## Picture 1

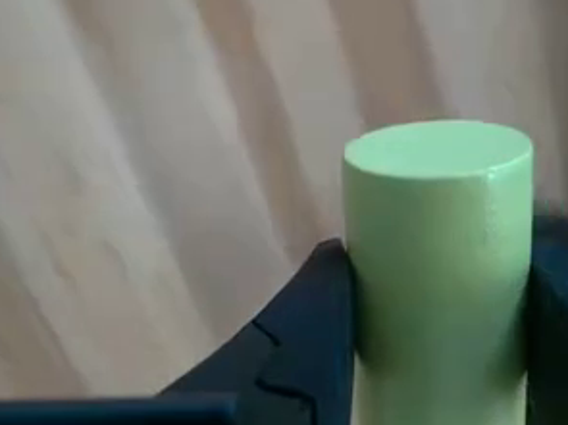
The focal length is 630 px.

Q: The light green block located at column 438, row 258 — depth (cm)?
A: 8.2
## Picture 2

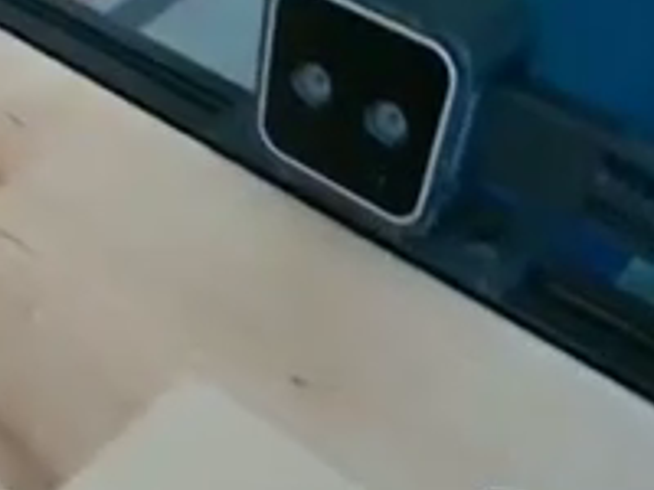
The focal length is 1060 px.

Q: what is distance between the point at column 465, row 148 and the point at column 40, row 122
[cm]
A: 10.8
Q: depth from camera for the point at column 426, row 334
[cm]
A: 22.0
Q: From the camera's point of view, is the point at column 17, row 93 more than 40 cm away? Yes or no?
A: no
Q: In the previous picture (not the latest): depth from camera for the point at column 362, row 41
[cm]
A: 22.1
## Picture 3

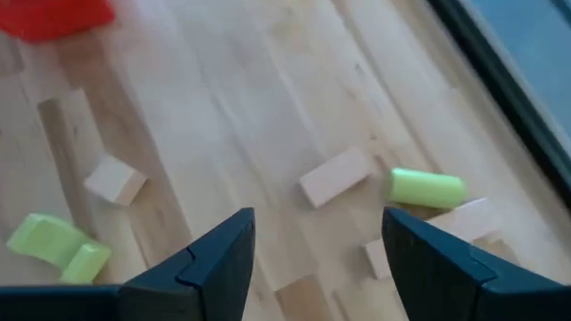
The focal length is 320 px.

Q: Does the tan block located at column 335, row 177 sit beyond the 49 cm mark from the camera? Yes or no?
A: no
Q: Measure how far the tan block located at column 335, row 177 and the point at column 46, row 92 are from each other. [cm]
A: 28.6
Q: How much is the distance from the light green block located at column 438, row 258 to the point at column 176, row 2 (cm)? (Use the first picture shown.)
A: 16.7
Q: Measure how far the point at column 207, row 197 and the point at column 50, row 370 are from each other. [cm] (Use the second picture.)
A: 5.8
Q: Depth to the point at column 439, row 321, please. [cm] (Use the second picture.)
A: 22.2
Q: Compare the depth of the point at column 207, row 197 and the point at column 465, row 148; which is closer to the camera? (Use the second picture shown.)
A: point at column 465, row 148
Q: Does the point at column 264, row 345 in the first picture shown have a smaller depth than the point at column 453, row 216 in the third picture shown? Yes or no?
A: yes
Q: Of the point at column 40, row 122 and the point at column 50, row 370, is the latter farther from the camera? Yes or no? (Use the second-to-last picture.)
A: no
